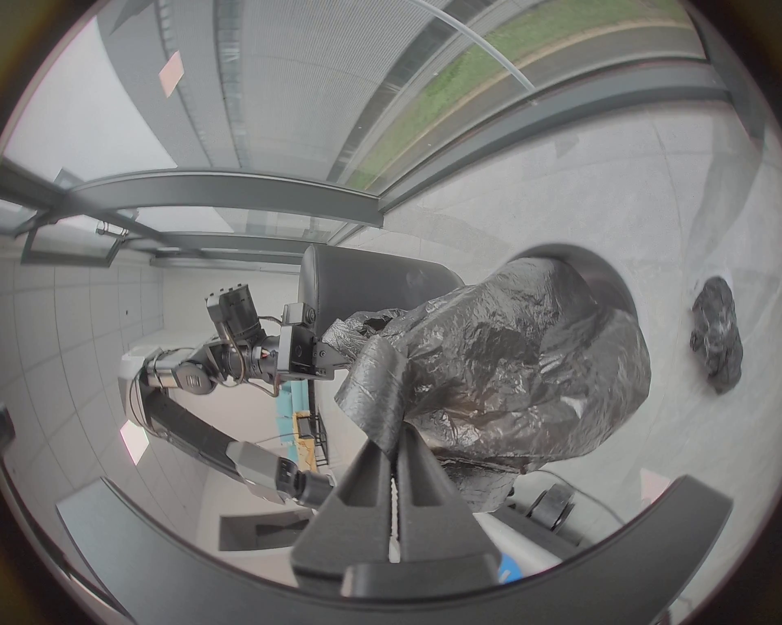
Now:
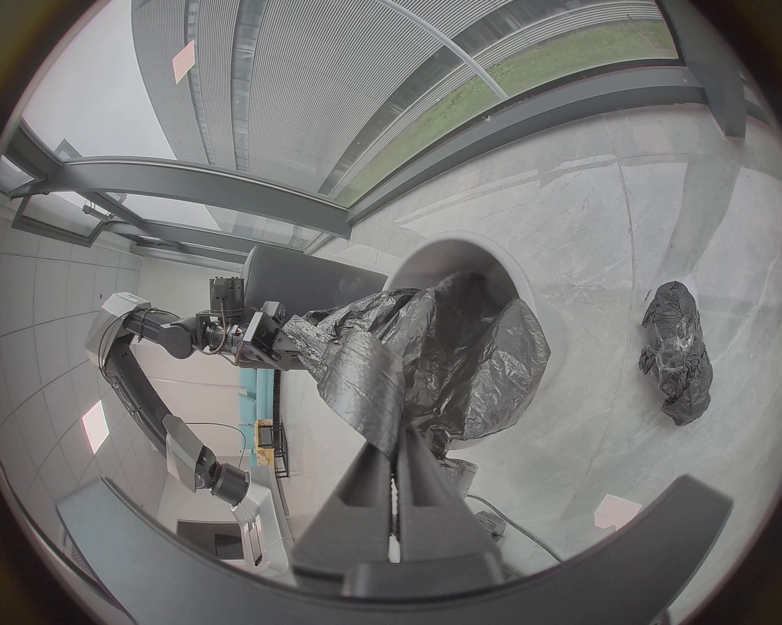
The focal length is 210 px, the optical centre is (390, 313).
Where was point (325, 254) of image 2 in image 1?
[354, 244]
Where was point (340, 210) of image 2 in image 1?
[369, 198]
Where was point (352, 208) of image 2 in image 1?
[383, 196]
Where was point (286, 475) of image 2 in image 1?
[326, 463]
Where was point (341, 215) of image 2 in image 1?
[371, 203]
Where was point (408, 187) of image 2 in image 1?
[448, 171]
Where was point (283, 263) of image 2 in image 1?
[347, 262]
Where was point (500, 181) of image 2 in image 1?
[554, 168]
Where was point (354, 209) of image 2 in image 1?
[386, 197]
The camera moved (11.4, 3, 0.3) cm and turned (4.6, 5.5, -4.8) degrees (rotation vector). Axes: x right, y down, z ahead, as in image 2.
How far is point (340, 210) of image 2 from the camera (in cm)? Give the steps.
In image 1: (369, 198)
Lens distortion: too large to triangulate
Depth by eye: about 107.9 cm
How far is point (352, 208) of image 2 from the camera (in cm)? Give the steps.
In image 1: (383, 196)
Lens distortion: too large to triangulate
Depth by eye: about 105.5 cm
